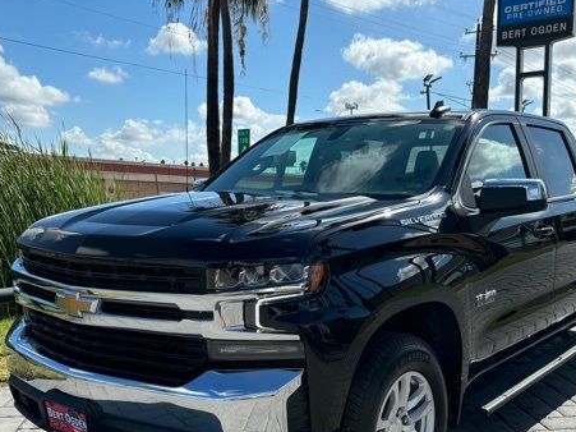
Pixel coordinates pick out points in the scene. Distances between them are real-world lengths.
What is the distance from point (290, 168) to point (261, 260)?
67.7 inches

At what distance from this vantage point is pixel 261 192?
3.74m

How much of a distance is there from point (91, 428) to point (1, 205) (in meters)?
5.23

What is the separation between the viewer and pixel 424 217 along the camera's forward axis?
3007 millimetres

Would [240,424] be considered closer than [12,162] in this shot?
Yes

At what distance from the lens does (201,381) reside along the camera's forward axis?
236 centimetres

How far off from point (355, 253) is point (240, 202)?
2.87 feet

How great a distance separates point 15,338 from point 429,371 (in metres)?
1.97

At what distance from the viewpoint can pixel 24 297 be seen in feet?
10.4

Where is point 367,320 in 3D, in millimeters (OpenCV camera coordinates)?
(309, 406, 2530)

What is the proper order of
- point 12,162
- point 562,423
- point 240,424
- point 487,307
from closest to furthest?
point 240,424 → point 487,307 → point 562,423 → point 12,162

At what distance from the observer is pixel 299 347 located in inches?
92.7

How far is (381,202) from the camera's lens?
305 centimetres

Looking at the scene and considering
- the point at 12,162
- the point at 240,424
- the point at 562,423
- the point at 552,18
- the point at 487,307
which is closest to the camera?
the point at 240,424

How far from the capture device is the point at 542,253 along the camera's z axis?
12.7 ft

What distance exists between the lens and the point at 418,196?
126 inches

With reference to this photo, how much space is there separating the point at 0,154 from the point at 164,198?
4.94 metres

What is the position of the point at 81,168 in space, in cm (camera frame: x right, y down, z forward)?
(-256, -59, 832)

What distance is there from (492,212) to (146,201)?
1801 millimetres

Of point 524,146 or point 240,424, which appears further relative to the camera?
point 524,146

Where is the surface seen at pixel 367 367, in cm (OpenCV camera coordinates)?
(32, 61, 260)

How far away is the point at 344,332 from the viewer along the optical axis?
2441 mm

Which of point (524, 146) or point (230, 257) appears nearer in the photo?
point (230, 257)
